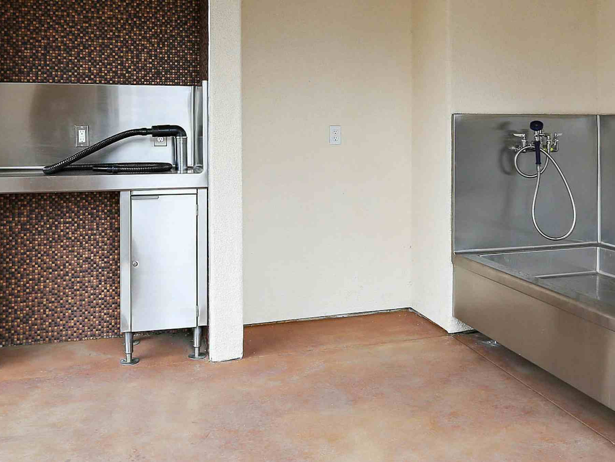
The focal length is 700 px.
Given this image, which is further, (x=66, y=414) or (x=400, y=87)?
(x=400, y=87)

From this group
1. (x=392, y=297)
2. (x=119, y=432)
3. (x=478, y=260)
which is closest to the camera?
(x=119, y=432)

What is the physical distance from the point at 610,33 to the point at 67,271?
3061 mm

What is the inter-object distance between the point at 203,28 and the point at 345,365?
67.4 inches

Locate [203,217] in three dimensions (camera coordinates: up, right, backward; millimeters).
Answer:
(59, -471, -3165)

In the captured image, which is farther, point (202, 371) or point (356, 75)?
point (356, 75)

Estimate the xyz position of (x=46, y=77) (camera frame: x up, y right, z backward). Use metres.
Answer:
(0.73, -1.24, -3.33)

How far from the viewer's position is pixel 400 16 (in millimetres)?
3977

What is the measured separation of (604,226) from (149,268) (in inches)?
96.9

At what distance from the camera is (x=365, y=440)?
2466 mm

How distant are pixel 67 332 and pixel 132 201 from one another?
902mm

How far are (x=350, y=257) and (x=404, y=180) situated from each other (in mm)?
546

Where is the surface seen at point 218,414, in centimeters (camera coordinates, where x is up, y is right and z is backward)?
(-70, -34, -266)

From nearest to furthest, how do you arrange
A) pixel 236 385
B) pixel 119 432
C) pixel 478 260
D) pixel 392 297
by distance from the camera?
pixel 119 432 → pixel 236 385 → pixel 478 260 → pixel 392 297

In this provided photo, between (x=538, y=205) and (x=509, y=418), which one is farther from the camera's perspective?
(x=538, y=205)

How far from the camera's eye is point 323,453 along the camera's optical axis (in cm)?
236

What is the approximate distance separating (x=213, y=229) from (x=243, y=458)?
1.15 m

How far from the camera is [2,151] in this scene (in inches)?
129

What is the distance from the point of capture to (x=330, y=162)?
392 centimetres

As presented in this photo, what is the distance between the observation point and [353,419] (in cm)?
264

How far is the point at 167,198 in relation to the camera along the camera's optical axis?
3.11 metres

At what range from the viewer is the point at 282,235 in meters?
3.88

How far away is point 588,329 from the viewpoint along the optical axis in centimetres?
261
